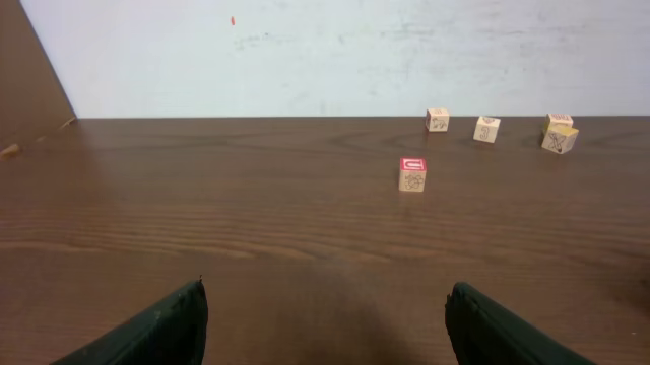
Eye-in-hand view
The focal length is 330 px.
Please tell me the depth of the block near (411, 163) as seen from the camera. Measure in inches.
15.7 inches
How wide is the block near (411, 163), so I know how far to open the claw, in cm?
3.0 centimeters
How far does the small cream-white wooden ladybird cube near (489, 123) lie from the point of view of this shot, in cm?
48.8 centimeters
